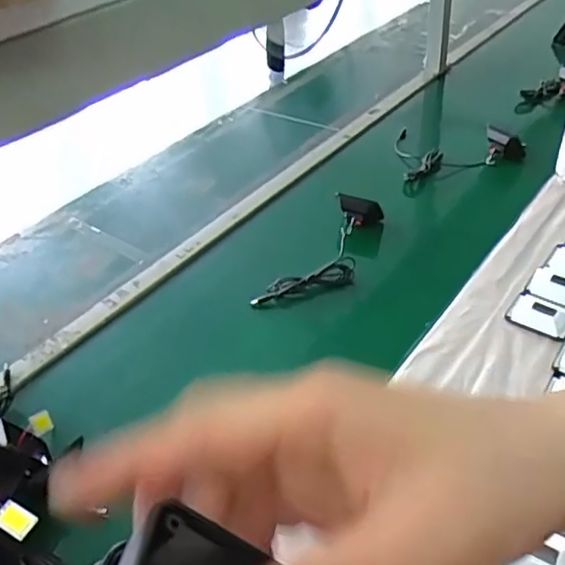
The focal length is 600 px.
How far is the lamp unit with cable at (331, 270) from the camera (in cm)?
94.6
